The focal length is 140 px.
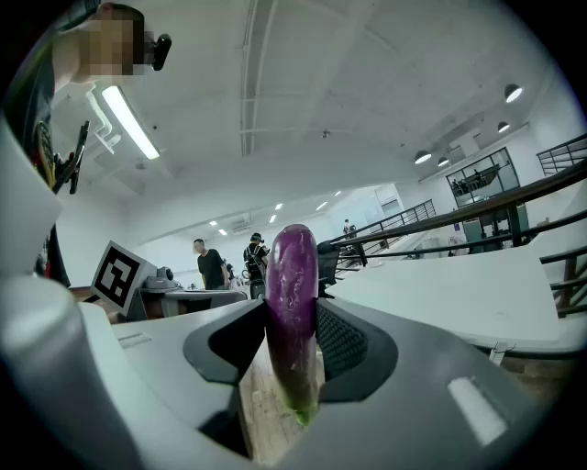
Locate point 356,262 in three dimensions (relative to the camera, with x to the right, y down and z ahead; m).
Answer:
(1.729, 0.779, 3.580)

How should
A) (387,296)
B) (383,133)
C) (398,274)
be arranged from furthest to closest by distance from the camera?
(383,133) → (398,274) → (387,296)

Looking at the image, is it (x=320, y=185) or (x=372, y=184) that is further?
(x=372, y=184)

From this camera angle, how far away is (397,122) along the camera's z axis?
9.111 feet

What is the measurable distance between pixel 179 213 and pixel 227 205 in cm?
102.5

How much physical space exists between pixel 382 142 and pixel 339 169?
2.051 m

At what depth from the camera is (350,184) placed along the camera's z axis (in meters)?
3.642

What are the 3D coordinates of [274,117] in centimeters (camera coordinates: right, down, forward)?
(-35.0, -217.1, 214.7)

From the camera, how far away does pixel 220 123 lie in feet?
6.116

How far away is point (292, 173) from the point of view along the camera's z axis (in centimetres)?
312.0

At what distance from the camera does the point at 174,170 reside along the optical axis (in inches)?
89.71

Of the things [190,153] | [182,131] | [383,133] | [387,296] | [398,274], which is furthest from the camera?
[383,133]

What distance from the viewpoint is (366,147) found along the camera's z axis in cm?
386.7

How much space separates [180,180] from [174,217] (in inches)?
31.91

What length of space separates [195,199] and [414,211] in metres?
7.528

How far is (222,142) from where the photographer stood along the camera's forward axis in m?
2.268

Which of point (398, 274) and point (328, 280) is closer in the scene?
point (398, 274)

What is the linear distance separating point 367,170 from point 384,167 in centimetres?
102.4

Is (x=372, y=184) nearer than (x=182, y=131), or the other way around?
(x=182, y=131)

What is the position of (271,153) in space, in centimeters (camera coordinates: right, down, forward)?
(-52.4, -187.9, 297.6)

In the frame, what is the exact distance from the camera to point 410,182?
513.0cm

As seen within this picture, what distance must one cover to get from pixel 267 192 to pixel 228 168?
101.0cm

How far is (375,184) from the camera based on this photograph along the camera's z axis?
4050 millimetres
